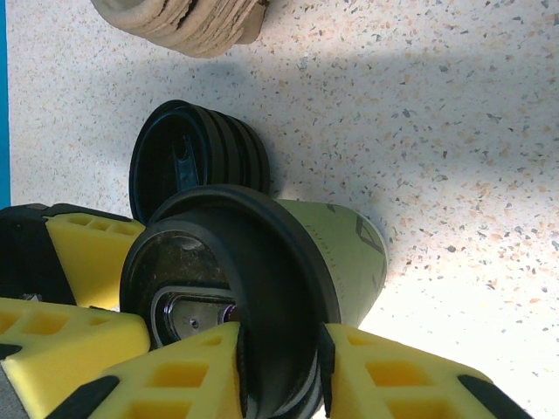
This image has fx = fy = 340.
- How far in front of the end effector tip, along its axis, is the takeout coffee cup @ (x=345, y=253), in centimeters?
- Around 3.6cm to go.
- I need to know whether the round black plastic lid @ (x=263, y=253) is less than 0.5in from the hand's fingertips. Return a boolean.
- False
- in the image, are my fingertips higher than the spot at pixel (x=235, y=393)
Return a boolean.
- True.
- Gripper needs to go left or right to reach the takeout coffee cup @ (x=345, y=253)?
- The answer is right.
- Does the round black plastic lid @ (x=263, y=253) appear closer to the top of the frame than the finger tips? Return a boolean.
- True.
